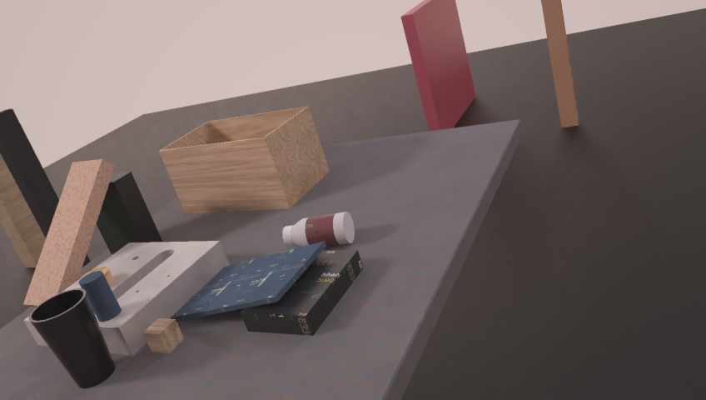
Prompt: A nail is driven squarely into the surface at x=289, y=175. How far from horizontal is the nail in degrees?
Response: Approx. 0°.

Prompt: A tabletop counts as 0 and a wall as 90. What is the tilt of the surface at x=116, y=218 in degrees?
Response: Approx. 90°.

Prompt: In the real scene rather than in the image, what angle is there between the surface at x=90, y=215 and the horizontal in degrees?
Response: Approx. 90°.

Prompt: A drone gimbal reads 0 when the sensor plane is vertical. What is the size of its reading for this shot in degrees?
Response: Approx. 22°.

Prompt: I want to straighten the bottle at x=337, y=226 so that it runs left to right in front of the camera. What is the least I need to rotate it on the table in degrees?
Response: Approx. 14°.

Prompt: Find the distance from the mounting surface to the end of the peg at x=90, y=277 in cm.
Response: Approx. 6 centimetres.

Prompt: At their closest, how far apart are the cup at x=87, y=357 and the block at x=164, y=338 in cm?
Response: Approx. 4 centimetres.

